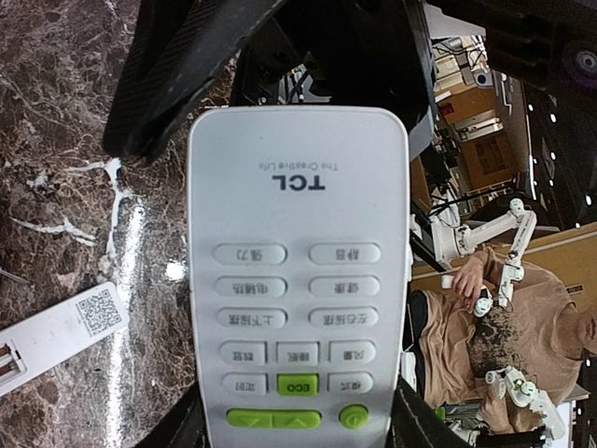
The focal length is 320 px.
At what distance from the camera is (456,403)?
2.532 ft

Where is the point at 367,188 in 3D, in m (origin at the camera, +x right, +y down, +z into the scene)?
(0.018, -0.009, 0.076)

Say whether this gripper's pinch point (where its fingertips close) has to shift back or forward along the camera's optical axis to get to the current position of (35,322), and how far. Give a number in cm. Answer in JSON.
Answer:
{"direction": "forward", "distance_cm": 6.0}

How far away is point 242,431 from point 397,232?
0.230ft

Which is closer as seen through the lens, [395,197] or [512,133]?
[395,197]

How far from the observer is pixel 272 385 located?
0.253ft

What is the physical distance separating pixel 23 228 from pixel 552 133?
20.108 ft

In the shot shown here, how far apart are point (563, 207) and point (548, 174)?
623 millimetres

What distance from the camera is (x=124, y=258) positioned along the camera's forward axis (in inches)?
9.33

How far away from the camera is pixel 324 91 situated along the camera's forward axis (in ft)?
0.458

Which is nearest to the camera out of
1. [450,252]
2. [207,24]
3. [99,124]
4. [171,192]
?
[207,24]

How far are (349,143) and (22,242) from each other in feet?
0.750

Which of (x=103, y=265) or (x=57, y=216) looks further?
(x=103, y=265)

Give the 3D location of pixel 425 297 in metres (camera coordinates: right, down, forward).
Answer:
(0.398, 0.212, 0.871)

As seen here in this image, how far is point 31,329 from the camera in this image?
0.488ft

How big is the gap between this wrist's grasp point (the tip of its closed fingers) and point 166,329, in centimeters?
19.5

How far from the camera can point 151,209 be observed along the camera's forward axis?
0.269 m

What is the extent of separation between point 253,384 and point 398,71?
0.113 m

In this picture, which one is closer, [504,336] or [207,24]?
[207,24]

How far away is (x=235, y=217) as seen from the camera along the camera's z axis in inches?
2.94

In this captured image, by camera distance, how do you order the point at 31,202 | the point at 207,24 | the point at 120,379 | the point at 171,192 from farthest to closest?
1. the point at 171,192
2. the point at 120,379
3. the point at 31,202
4. the point at 207,24

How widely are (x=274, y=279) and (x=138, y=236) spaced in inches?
8.54

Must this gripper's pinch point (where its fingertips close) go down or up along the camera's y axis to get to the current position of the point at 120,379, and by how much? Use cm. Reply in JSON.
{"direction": "down", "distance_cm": 6.5}

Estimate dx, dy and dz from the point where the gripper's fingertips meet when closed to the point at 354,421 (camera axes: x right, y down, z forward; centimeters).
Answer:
(1.5, 0.1, -1.5)

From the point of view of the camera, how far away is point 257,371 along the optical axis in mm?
77

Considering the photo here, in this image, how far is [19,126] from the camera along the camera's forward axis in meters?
0.180

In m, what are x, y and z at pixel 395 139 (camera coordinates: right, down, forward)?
(0.026, -0.021, 0.075)
